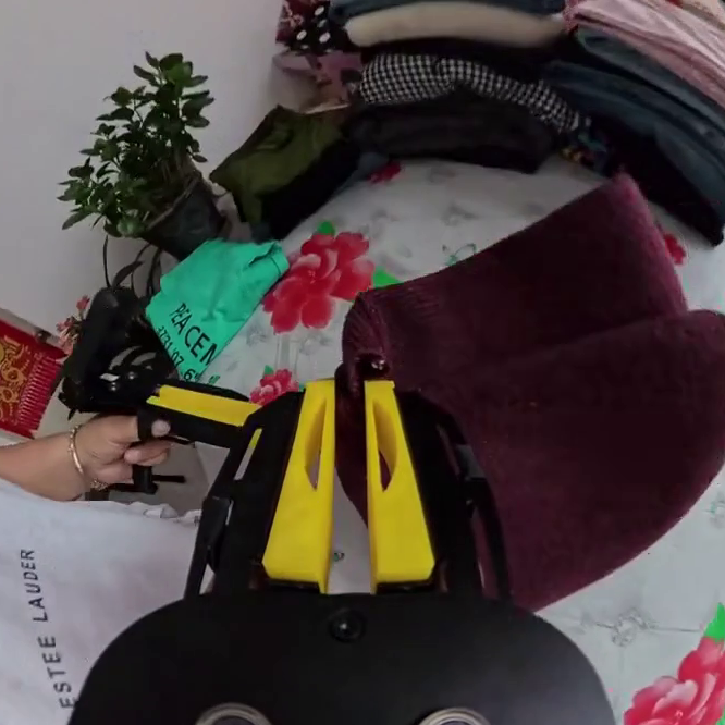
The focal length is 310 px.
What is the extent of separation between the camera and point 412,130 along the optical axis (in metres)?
0.648

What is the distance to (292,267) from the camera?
0.737 meters

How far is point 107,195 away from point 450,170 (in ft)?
3.006

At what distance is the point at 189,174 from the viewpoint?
0.788 m

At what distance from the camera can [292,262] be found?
2.447 ft

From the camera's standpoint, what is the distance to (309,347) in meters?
0.598

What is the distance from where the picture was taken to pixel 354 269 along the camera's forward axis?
2.116 feet

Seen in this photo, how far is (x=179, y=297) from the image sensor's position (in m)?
0.779

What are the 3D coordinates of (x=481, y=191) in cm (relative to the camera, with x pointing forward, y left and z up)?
(61.6, -27.4, 39.0)

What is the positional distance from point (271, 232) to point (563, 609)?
0.985 m

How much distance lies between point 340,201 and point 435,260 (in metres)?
0.385

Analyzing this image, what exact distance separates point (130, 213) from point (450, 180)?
0.856 meters

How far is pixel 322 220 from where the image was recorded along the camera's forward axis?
2.559 feet

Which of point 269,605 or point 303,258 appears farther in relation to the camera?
point 303,258

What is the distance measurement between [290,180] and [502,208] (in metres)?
0.504

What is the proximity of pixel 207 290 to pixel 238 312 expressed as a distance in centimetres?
13.5

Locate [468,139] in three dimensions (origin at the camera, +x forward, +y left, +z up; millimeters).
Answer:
(605, -260, 530)

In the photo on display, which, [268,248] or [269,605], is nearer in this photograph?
[269,605]

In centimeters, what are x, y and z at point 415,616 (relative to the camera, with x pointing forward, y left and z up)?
(4.3, -1.1, -4.5)

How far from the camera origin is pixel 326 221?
2.530 ft

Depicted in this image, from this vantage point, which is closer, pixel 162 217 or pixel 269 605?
pixel 269 605
